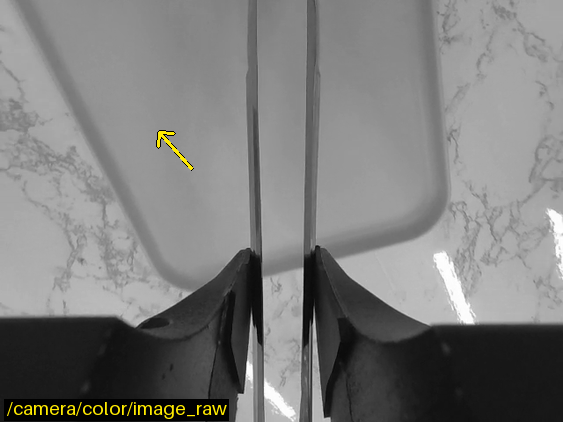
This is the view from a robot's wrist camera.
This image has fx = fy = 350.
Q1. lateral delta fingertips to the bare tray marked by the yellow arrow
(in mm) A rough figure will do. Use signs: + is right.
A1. -81

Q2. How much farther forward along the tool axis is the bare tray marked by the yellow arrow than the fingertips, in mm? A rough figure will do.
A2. 102

